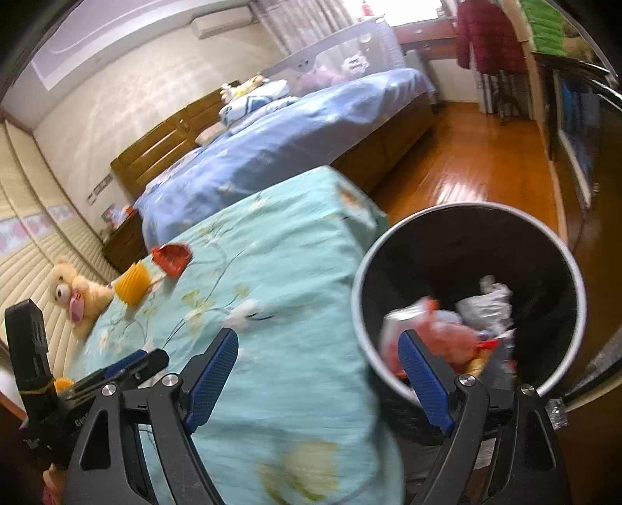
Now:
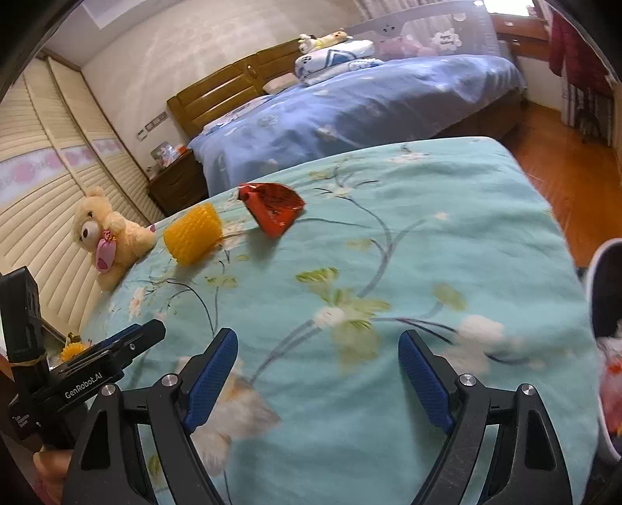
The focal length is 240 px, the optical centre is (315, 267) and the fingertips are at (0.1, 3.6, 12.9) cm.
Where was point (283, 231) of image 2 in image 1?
[180, 273]
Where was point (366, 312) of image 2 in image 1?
[205, 308]
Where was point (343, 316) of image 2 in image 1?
[195, 312]
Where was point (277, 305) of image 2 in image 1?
[172, 315]
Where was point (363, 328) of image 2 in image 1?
[200, 316]
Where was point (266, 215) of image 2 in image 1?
[168, 266]
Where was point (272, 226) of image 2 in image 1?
[173, 272]
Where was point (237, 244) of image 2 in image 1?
[159, 287]
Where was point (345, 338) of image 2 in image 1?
[192, 323]
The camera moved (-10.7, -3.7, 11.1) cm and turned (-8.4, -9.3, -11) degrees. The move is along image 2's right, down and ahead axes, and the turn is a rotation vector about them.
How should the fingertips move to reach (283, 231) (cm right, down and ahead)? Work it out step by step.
Match in image 1: (180, 273)
Lens distortion: too large to triangulate
Estimated depth ≈ 21.8 cm
Right of the camera = (x - centre x) * depth / focal length = (283 - 315) * 21.8 / 240 = -2.9 cm
Down from the camera = (y - centre y) * depth / focal length = (231 - 267) * 21.8 / 240 = -3.3 cm
Offset = (right, down, depth) - fingertips = (-2.9, -3.3, 21.8) - (0.1, 3.6, 12.9) = (-3.0, -6.9, 8.9) cm
Would closing now pinch that exact spot? no
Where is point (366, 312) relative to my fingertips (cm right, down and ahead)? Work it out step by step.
Match in image 1: (205, 308)
Lens distortion: too large to triangulate
Estimated depth ≈ 13.3 cm
Right of the camera = (x - centre x) * depth / focal length = (366 - 315) * 13.3 / 240 = 2.8 cm
Down from the camera = (y - centre y) * depth / focal length = (312 - 267) * 13.3 / 240 = 2.5 cm
Offset = (right, down, depth) - fingertips = (2.8, 2.5, 13.3) - (0.1, 3.6, 12.9) = (2.7, -1.1, 0.4) cm
Would closing now pinch that exact spot? maybe
